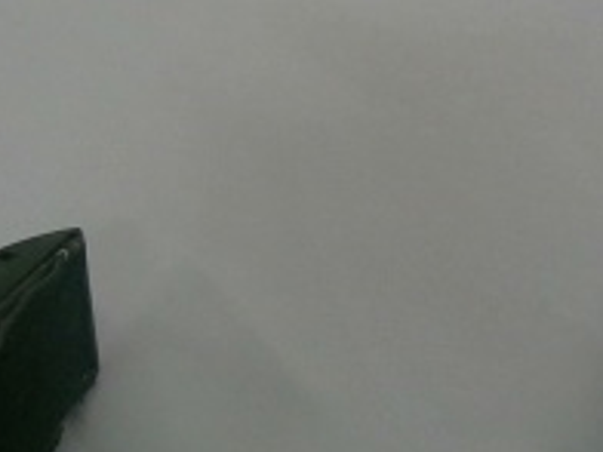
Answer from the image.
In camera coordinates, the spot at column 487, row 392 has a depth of 0.099 meters.
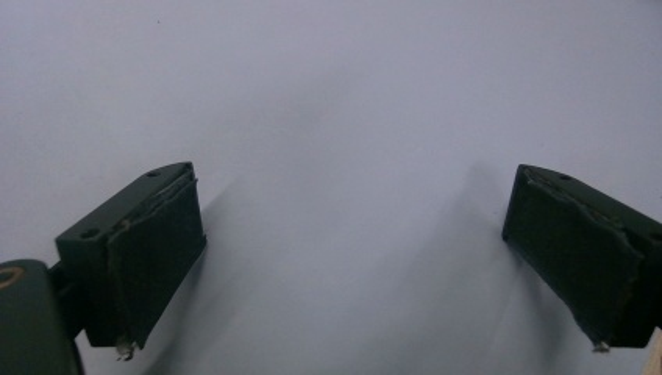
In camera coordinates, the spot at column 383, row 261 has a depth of 0.096 meters.
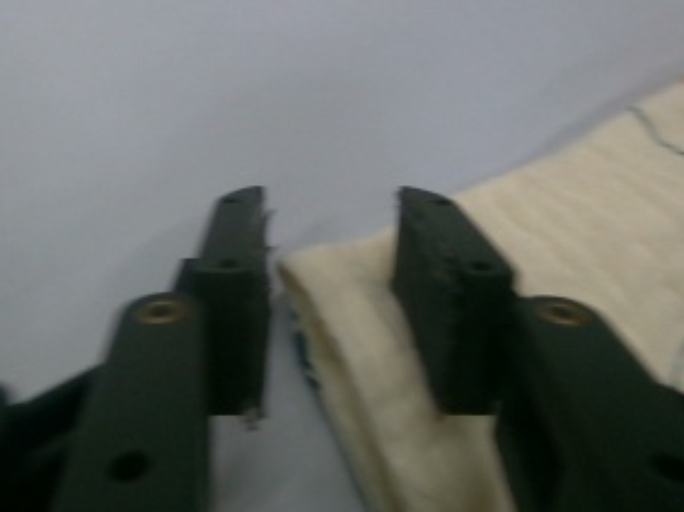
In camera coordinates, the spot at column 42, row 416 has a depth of 0.064 meters.
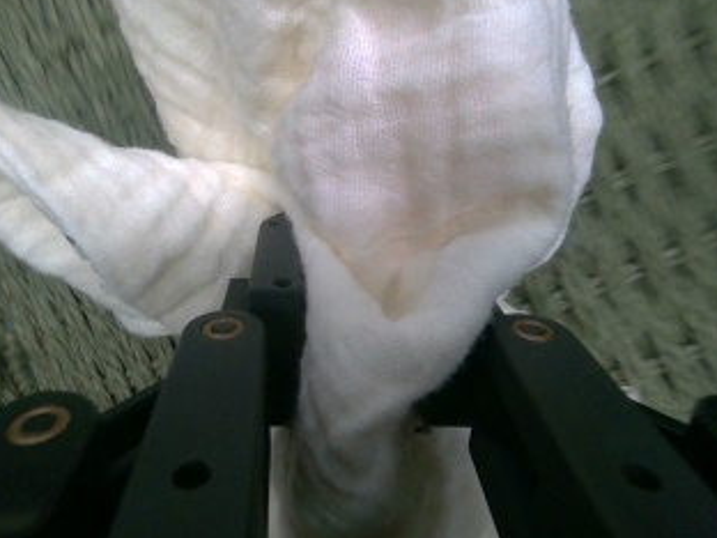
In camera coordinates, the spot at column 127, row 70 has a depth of 0.133 meters.
